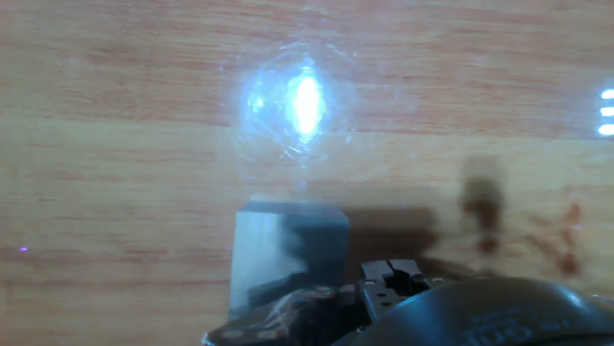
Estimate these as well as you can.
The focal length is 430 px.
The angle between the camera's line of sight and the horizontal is 87°.
